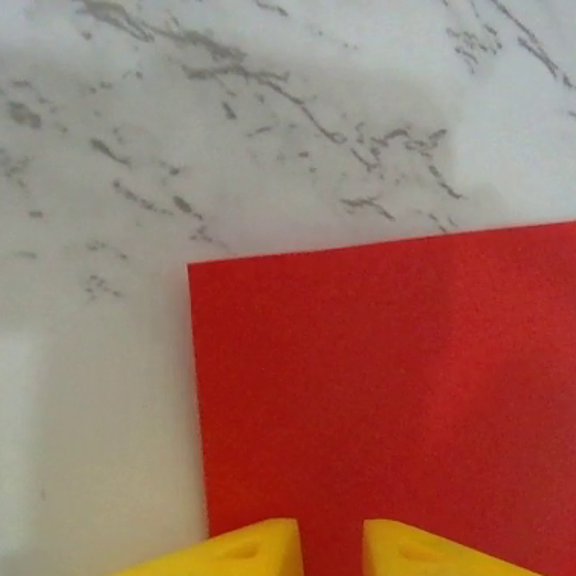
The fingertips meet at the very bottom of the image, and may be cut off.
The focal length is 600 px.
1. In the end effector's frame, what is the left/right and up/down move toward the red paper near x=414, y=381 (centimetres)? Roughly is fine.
Move 1 cm right and 2 cm up.
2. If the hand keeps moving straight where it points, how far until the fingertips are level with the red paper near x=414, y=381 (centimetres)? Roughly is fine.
Still 2 cm.
